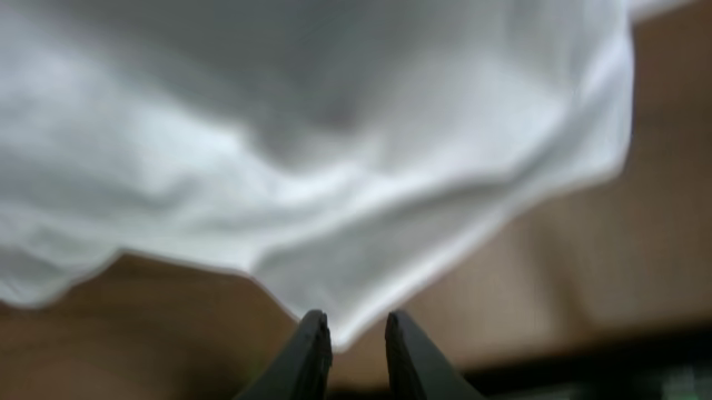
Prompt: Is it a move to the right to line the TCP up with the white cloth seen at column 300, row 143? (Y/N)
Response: N

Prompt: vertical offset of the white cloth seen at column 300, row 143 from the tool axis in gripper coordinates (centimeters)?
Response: up: 3.2

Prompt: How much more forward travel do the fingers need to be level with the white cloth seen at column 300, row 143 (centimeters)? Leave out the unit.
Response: 5.9

